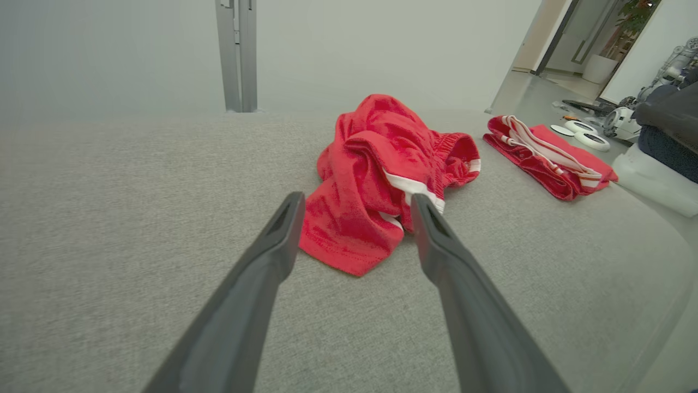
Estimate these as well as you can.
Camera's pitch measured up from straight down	49°
